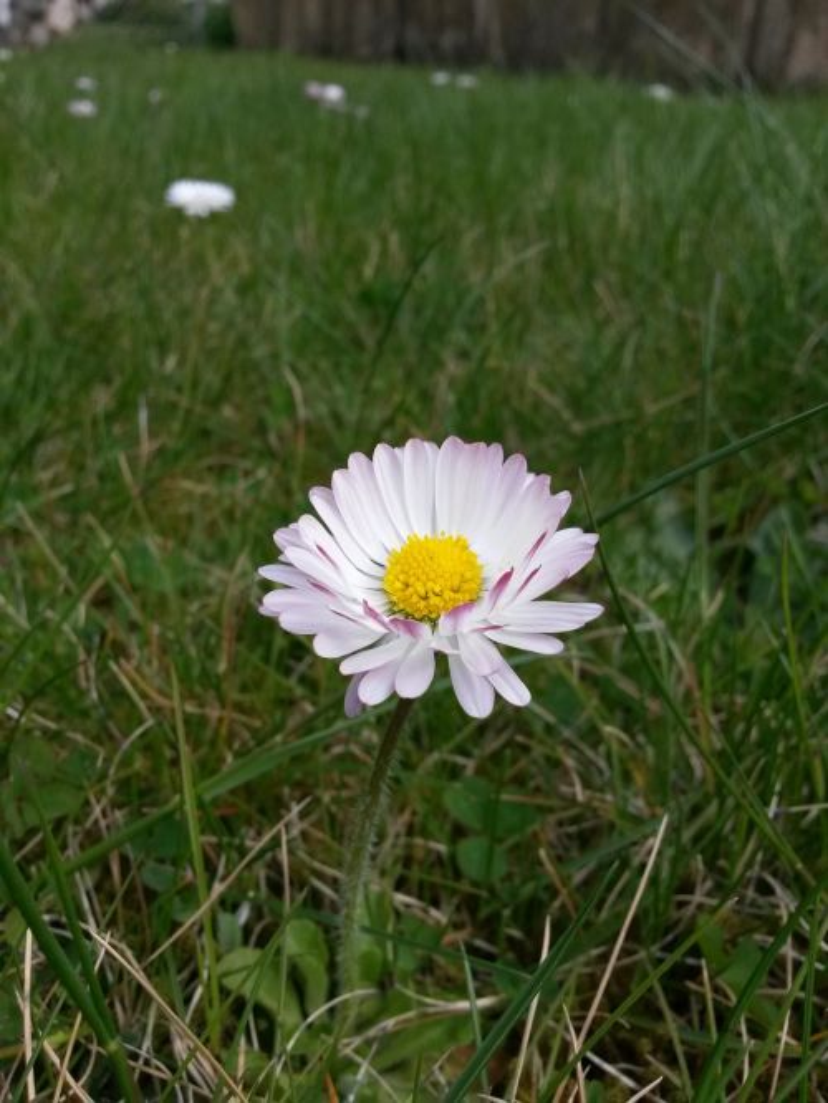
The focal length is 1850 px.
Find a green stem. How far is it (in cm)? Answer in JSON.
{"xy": [366, 843], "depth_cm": 13.9}
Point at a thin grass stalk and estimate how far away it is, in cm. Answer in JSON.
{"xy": [199, 870], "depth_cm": 14.0}
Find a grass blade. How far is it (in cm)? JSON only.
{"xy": [694, 741], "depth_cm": 14.5}
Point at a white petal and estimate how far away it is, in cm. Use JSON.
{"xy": [552, 616], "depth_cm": 13.1}
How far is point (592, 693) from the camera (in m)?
0.189
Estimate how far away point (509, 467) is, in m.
0.143
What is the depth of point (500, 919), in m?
0.163
